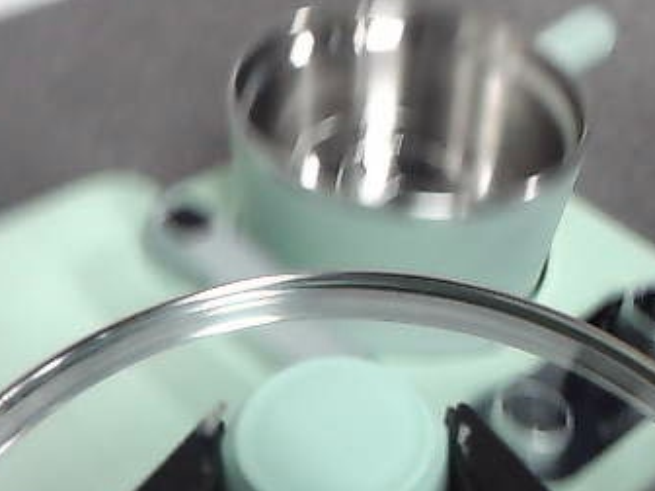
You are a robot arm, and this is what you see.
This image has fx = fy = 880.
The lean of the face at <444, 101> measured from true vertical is 26°.
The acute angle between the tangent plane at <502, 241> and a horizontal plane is 89°.
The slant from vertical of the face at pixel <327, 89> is 22°.
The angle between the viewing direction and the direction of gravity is 45°.
